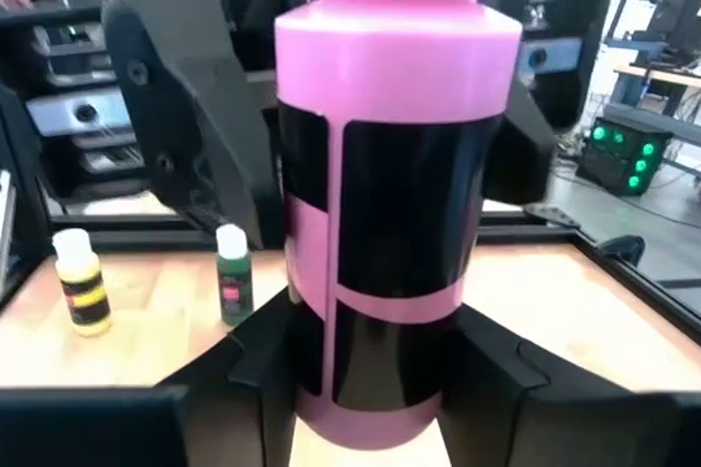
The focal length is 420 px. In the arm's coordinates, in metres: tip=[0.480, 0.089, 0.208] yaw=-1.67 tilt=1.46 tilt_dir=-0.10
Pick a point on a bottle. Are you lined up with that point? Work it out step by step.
Bottle: pixel (77, 265)
Going straight down, the gripper lands: below the image
Offset right in the image ≈ -0.224 m
Offset up in the image ≈ 0.224 m
Image right, in the arm's axes = (cos(yaw), sin(yaw)) = (cos(-1.67), sin(-1.67)) = (-0.099, -0.995)
Image up, in the arm's axes = (-sin(yaw), cos(yaw)) = (0.995, -0.099)
Move = offset right × image right + offset up × image up = -0.224 × (-0.099, -0.995) + 0.224 × (0.995, -0.099) = (0.245, 0.201) m
Target = tip + move = (0.480, 0.089) + (0.245, 0.201) = (0.725, 0.290) m
Length of the move = √(0.245² + 0.201²) = 0.317 m
Lined up (within 0.02 m)? 0.317 ≥ 0.02, so no
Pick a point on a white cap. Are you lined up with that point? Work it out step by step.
White cap: pixel (72, 240)
Going straight down, the gripper lands: below the image
Offset right in the image ≈ -0.228 m
Offset up in the image ≈ 0.232 m
Image right, in the arm's axes = (cos(yaw), sin(yaw)) = (cos(-1.67), sin(-1.67)) = (-0.099, -0.995)
Image up, in the arm's axes = (-sin(yaw), cos(yaw)) = (0.995, -0.099)
Move = offset right × image right + offset up × image up = -0.228 × (-0.099, -0.995) + 0.232 × (0.995, -0.099) = (0.253, 0.204) m
Target = tip + move = (0.480, 0.089) + (0.253, 0.204) = (0.733, 0.293) m
Length of the move = √(0.253² + 0.204²) = 0.325 m
Lined up (within 0.02 m)? 0.325 ≥ 0.02, so no
